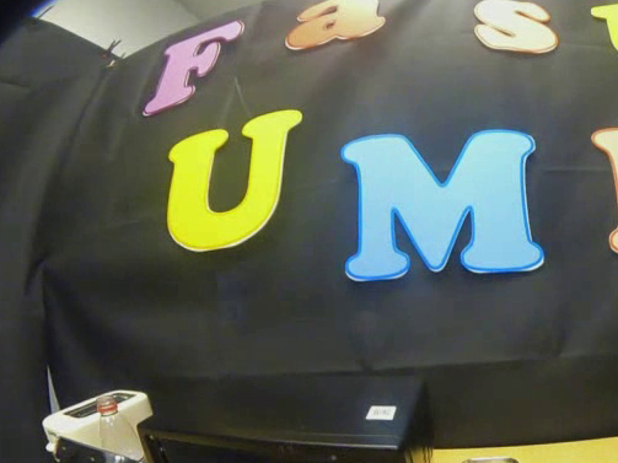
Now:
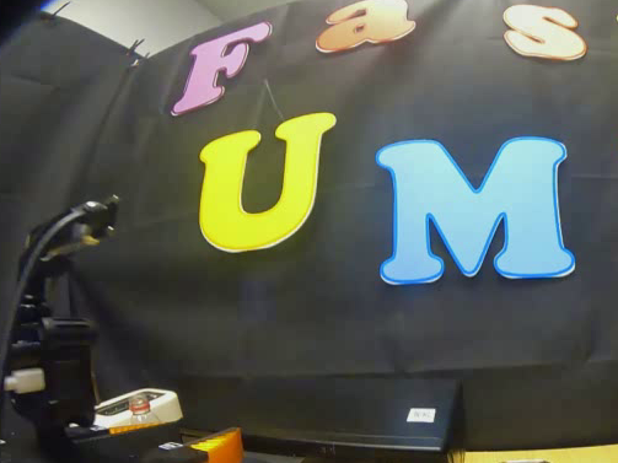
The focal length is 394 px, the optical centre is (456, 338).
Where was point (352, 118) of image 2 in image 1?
[318, 114]
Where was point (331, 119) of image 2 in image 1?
[297, 116]
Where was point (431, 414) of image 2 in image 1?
[391, 412]
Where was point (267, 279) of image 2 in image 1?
[234, 278]
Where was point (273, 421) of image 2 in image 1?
[238, 421]
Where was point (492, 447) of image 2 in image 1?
[460, 445]
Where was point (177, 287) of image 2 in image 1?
[147, 288]
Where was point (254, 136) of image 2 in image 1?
[222, 135]
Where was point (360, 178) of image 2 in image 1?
[326, 174]
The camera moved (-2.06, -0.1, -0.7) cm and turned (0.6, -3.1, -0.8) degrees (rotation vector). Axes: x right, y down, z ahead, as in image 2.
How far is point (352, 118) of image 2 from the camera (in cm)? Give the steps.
Same point in image 1: (318, 114)
Lens distortion: too large to triangulate
Estimated depth ≈ 63.0 cm
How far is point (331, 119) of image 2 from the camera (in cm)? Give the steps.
Same point in image 1: (297, 116)
Lens distortion: too large to triangulate
Estimated depth ≈ 62.8 cm
